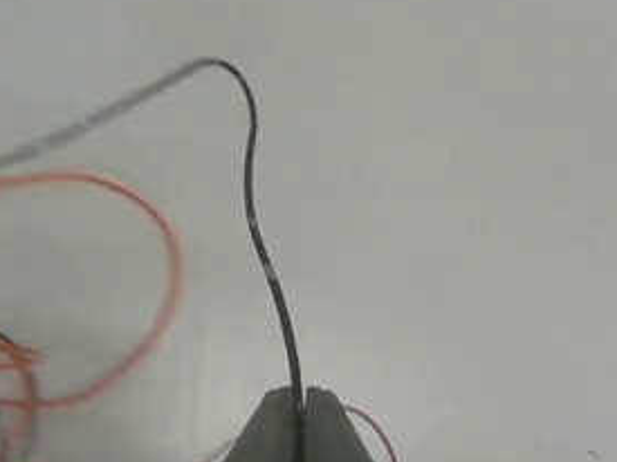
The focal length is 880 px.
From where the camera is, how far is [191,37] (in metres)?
0.332

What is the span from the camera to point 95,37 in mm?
322

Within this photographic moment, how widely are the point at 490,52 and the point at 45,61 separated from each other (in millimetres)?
176

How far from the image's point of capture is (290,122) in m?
0.339

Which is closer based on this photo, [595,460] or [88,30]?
[88,30]

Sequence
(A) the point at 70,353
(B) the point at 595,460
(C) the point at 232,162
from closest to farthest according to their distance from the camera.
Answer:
(A) the point at 70,353 < (C) the point at 232,162 < (B) the point at 595,460

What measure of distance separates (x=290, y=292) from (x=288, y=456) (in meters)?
0.217

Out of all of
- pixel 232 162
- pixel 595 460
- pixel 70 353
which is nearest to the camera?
pixel 70 353

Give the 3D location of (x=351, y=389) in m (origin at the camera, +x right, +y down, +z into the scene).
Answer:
(0.016, 0.060, 0.329)

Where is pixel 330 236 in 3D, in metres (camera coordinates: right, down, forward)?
(0.008, 0.003, 0.336)

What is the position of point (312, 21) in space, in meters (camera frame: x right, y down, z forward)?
(0.002, -0.080, 0.347)

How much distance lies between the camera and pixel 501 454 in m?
0.343

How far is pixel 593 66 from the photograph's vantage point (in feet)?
1.254

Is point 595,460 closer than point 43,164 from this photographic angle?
No

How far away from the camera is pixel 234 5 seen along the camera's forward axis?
0.339 m

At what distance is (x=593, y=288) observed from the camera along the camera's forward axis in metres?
0.366

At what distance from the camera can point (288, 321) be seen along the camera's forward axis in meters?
0.326

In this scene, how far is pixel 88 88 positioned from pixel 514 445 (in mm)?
213

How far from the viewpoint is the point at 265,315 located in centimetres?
32.4

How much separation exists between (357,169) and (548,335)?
0.342 ft

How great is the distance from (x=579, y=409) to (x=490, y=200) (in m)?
0.094

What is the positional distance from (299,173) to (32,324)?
11.2cm
